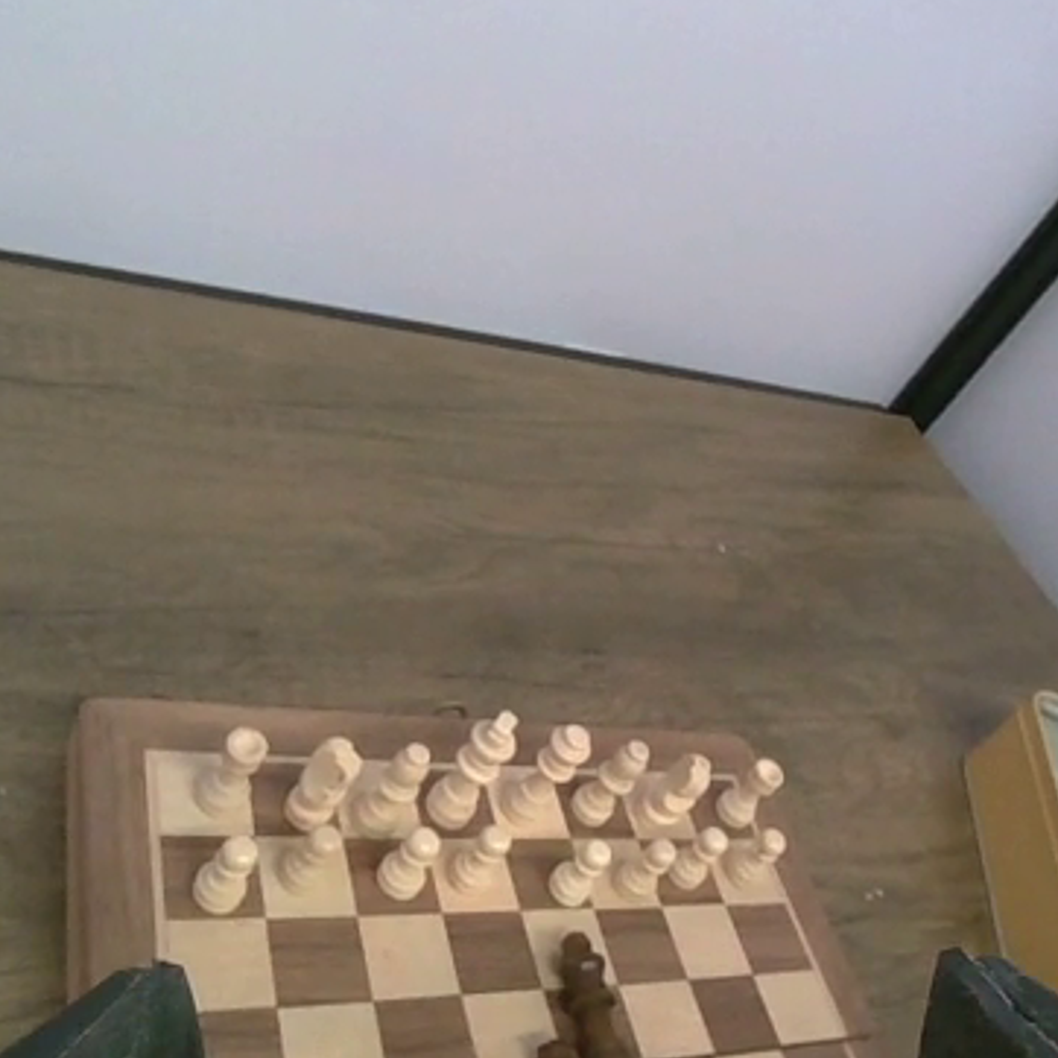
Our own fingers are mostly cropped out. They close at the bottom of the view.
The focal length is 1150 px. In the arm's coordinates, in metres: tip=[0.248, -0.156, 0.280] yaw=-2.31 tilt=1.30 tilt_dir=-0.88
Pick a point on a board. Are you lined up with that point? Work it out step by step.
Board: pixel (360, 1009)
Going straight down, the gripper lands: below the picture
Error right in the picture ≈ 0.050 m
Error up in the picture ≈ 0.132 m
Picture right, in the arm's axes = (cos(yaw), sin(yaw)) = (cos(-2.31), sin(-2.31)) = (-0.674, -0.739)
Picture up, in the arm's axes = (-sin(yaw), cos(yaw)) = (0.739, -0.674)
Move = error right × picture right + error up × picture up = 0.050 × (-0.674, -0.739) + 0.132 × (0.739, -0.674) = (0.064, -0.126) m
New position = tip + move = (0.248, -0.156) + (0.064, -0.126) = (0.312, -0.282) m
Distance to move = √(0.064² + (-0.126)²) = 0.141 m
Lined up (within 0.02 m)? 0.141 ≥ 0.02, so no
